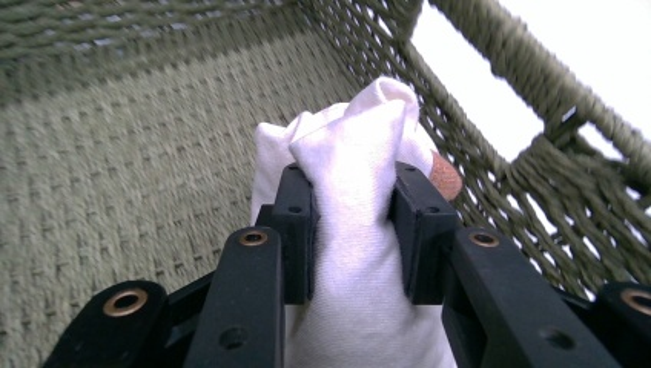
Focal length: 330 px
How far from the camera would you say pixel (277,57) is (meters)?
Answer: Estimated at 0.256 m.
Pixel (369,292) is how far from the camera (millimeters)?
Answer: About 87 mm from the camera.
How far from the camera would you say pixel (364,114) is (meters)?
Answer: About 0.096 m.
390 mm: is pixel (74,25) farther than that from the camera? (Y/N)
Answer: N
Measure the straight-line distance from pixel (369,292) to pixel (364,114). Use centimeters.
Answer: 4.9 cm
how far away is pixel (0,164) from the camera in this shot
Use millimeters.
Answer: Maybe 198 mm.
